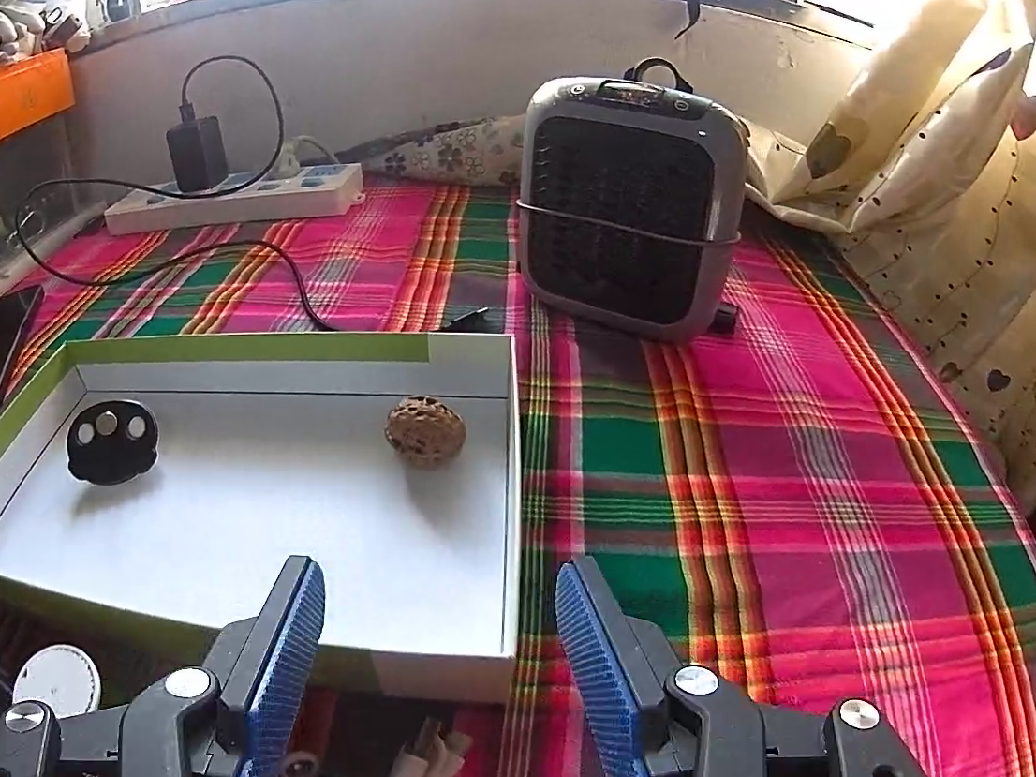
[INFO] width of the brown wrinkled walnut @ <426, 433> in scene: 2.9cm
